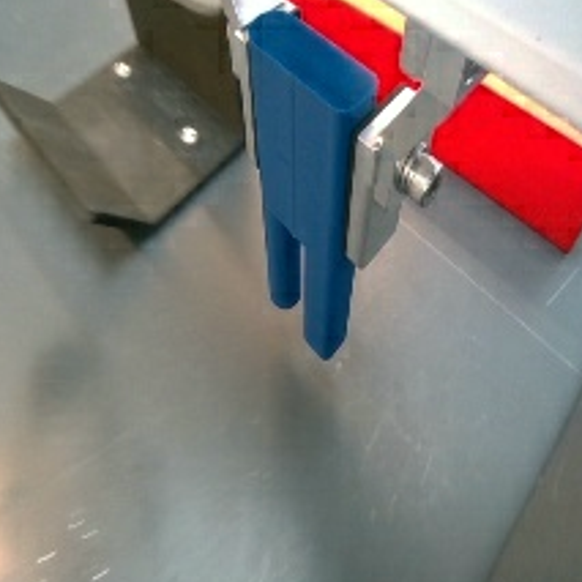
<question>What is the distance between the camera and the spot at pixel column 501, row 285?
A: 22.3 centimetres
B: 7.2 centimetres
C: 39.1 centimetres
D: 12.7 centimetres</question>
<answer>A: 22.3 centimetres</answer>
<question>The spot at pixel column 362, row 501 or the spot at pixel column 520, row 121, farther from camera?
A: the spot at pixel column 520, row 121
B: the spot at pixel column 362, row 501</question>
<answer>A: the spot at pixel column 520, row 121</answer>
<question>Estimate how far from the lens the spot at pixel column 375, row 230 is.
A: 26.5 centimetres
B: 12.6 centimetres
C: 5.9 centimetres</question>
<answer>B: 12.6 centimetres</answer>
<question>Is the spot at pixel column 375, row 53 more distant from the camera than 40 centimetres?
A: Yes
B: No</question>
<answer>B: No</answer>
<question>The spot at pixel column 501, row 285 is how far from the spot at pixel column 362, row 501?
A: 18.7 centimetres
B: 11.4 centimetres
C: 7.0 centimetres</question>
<answer>B: 11.4 centimetres</answer>
<question>How far does the spot at pixel column 520, row 121 sit from the spot at pixel column 479, row 307?
A: 4.0 centimetres
B: 7.4 centimetres
C: 13.5 centimetres</question>
<answer>B: 7.4 centimetres</answer>
<question>what's the real distance the spot at pixel column 375, row 53 to the spot at pixel column 375, row 230
A: 16.3 centimetres
B: 25.9 centimetres
C: 41.4 centimetres</question>
<answer>A: 16.3 centimetres</answer>
<question>What's the distance from my viewpoint to the spot at pixel column 222, row 449?
A: 28.8 centimetres
B: 19.4 centimetres</question>
<answer>B: 19.4 centimetres</answer>
